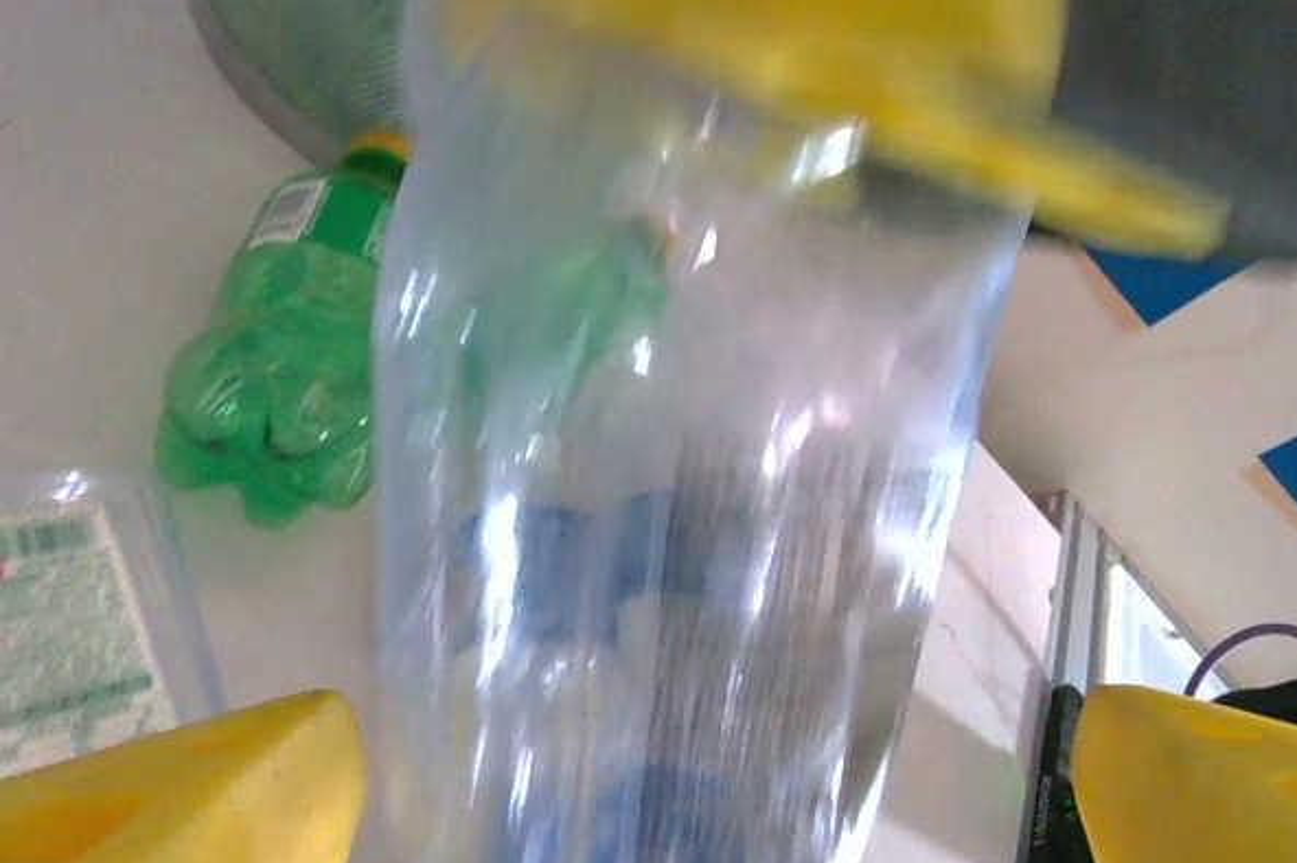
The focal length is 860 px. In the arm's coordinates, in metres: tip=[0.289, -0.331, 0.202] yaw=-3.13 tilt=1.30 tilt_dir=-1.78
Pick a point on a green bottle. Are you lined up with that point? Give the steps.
Green bottle: at (266, 412)
Where the gripper would land if lowered vertically: below the image
Gap right in the image ≈ -0.050 m
Gap up in the image ≈ 0.119 m
Image right, in the arm's axes = (cos(yaw), sin(yaw)) = (cos(-3.13), sin(-3.13)) = (-1.000, -0.012)
Image up, in the arm's axes = (-sin(yaw), cos(yaw)) = (0.012, -1.000)
Move = gap right * image right + gap up * image up = -0.050 * (-1.000, -0.012) + 0.119 * (0.012, -1.000) = (0.051, -0.118) m
Goal = tip + move = (0.289, -0.331) + (0.051, -0.118) = (0.340, -0.449) m
Length of the move = sqrt(0.051^2 + (-0.118)^2) = 0.129 m
Lined up (within 0.02 m)? 0.129 >= 0.02, so no
